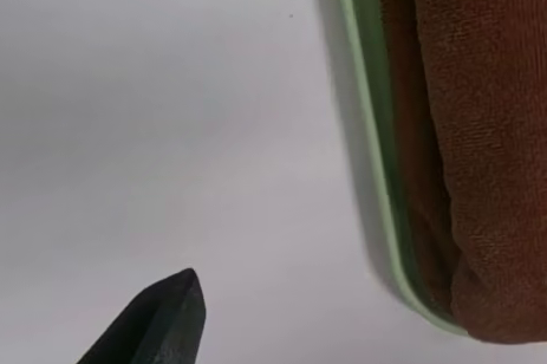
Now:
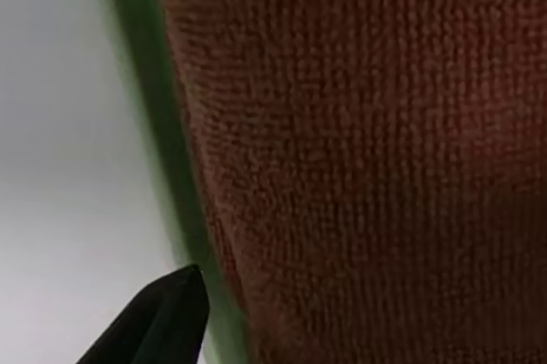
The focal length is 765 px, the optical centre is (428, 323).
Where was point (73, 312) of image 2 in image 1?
[290, 237]
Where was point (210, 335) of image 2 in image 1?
[374, 245]
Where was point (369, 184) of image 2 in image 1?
[527, 57]
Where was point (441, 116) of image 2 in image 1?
out of view
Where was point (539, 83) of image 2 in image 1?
out of view
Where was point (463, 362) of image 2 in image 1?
out of view
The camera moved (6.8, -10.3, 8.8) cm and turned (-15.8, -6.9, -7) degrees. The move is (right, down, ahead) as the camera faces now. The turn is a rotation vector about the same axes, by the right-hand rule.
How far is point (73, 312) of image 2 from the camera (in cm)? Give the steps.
Match in image 1: (290, 237)
Lens distortion: small
With the camera's turn undone = (290, 237) rotated by (15.8, 6.9, 7) degrees = (403, 2)
Shift in x = 403 - 73 = 330 px
Pixels from centre = 403 - 428 = -25 px
Depth = (focal length · move right - pixels from centre · move ahead) / shift = (765 · 6.8 - (-25) · 8.8) / 330 = (5202 - (-220)) / 330 = 5422 / 330 = 16.4 cm
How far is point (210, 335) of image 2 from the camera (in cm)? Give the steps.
Match in image 1: (374, 245)
Lens distortion: small
With the camera's turn undone = (374, 245) rotated by (15.8, 6.9, 7) degrees = (490, 19)
Shift in y = 19 - 335 = -316 px
Pixels from centre = 19 - 323 = -304 px
Depth = (focal length · move down - pixels from centre · move ahead) / shift = (765 · (-10.3) - (-304) · 8.8) / (-316) = (-7879.5 - (-2675.2)) / (-316) = -5204.3 / (-316) = 16.5 cm
